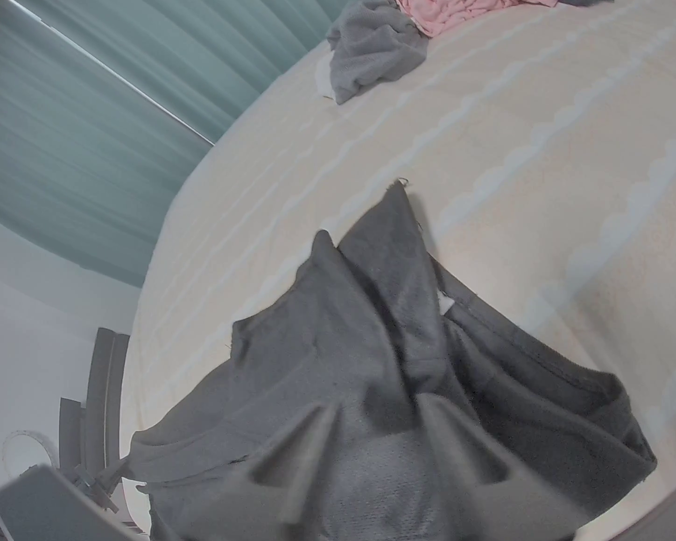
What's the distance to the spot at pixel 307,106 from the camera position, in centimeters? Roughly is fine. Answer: 40 cm
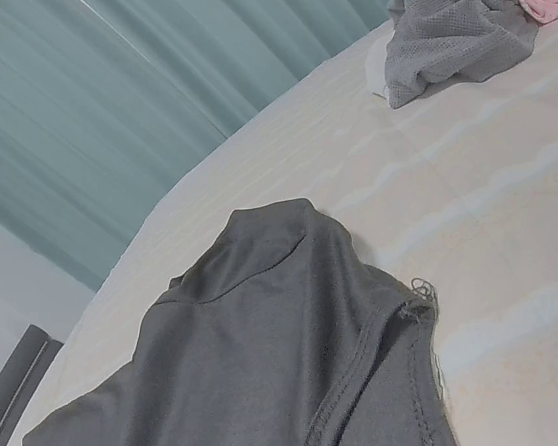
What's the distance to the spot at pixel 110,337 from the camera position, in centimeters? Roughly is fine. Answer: 46 cm
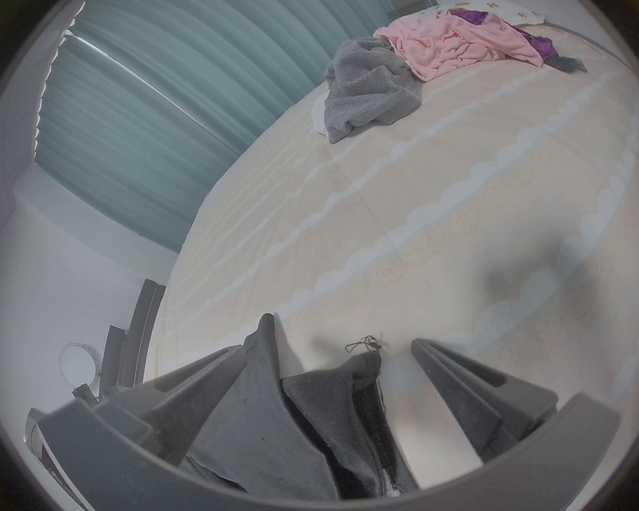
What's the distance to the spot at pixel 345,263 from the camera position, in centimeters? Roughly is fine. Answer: 14 cm
